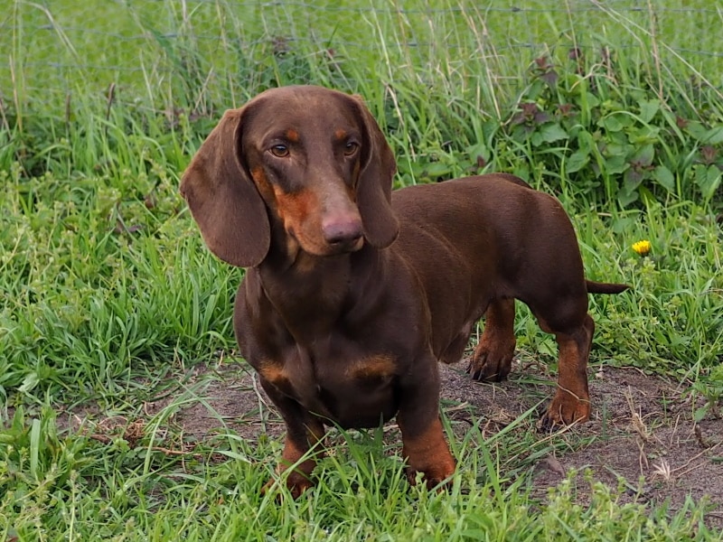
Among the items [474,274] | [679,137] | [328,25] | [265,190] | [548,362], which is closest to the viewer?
[265,190]

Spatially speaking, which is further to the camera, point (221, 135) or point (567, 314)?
point (567, 314)

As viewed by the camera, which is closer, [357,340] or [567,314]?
[357,340]

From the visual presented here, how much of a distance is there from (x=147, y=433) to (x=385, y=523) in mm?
1043

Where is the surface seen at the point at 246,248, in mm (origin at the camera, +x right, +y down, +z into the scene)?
(-301, -58, 2922)

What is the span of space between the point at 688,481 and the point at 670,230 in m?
1.68

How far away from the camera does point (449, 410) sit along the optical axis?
3.88 m

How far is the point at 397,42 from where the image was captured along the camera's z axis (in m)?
5.63

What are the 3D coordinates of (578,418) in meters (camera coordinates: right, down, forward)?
(0.73, 0.50, 3.75)

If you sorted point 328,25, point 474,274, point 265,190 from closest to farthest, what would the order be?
point 265,190 < point 474,274 < point 328,25

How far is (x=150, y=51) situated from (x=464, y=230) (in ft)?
9.45

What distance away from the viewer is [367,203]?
2.99 m

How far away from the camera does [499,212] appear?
12.4ft

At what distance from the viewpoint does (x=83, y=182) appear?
5.22 m

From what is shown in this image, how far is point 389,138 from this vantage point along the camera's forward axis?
5.34 metres

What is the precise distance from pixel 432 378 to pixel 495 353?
0.94m

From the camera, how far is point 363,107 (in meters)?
3.04

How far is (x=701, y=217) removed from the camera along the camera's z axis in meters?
4.85

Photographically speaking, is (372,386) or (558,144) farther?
(558,144)

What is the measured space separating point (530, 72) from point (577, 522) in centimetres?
310

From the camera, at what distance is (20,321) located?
13.8ft

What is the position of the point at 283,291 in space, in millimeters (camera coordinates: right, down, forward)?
(-212, 55, 3027)

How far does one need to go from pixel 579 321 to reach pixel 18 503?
1909mm
